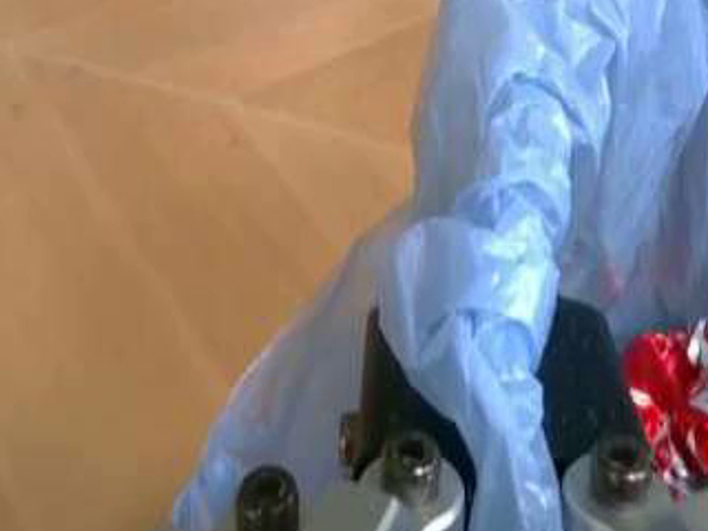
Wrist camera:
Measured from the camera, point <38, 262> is 0.550 metres away.
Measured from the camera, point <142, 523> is 0.458 metres away.
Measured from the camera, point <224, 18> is 0.752 metres away.
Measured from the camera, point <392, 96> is 0.735 metres away.
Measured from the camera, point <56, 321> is 0.526 metres away.
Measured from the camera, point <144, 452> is 0.483 metres away.
